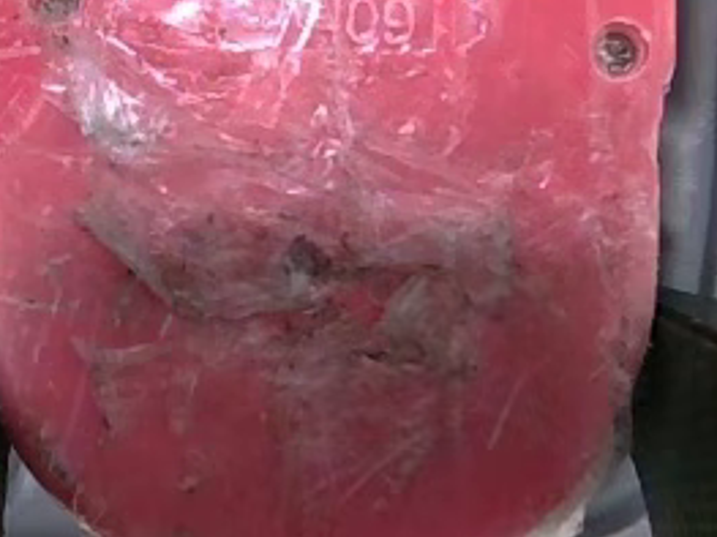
* **the red tape measure at column 312, row 235 depth estimate:** 8.4 cm
* **depth to the point at column 590, row 96:** 8.7 cm
* **the point at column 573, row 77 depth estimate:** 8.7 cm
* **the point at column 451, row 4 depth (from camera):** 8.5 cm
* **range to the point at column 691, row 407:** 9.1 cm
* **the point at column 124, row 382 z-depth:** 8.4 cm
* **estimated depth of the point at column 77, row 295:** 8.3 cm
* **distance the point at column 680, row 404 to the point at column 451, row 4:** 3.9 cm
